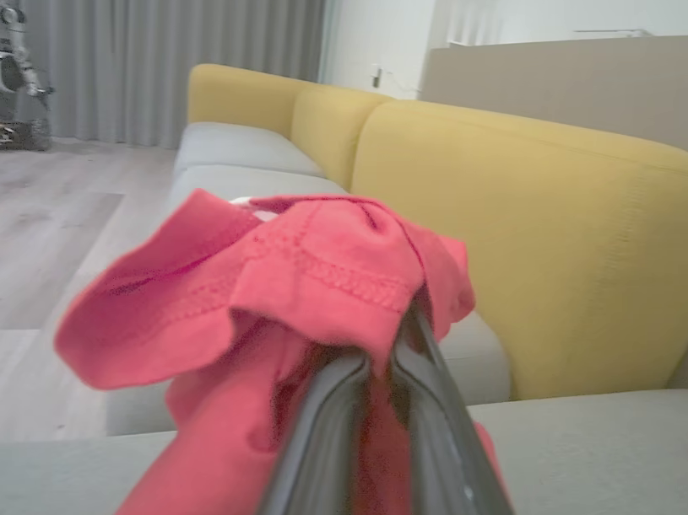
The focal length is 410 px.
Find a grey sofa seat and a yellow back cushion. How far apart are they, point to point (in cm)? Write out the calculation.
Grey sofa seat: at (610, 491), depth ≈ 35.2 cm
Yellow back cushion: at (596, 217), depth ≈ 58.7 cm
Gap in the image plane ≈ 29.0 cm
Depth gap = 58.7 - 35.2 = 23.5 cm
Total distance = sqrt(gap in the image plane^2 + depth gap^2) = sqrt(29.0^2 + 23.5^2) = 37.3 cm
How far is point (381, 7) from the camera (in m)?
2.138
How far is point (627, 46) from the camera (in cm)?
87.0
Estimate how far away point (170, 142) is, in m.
3.195
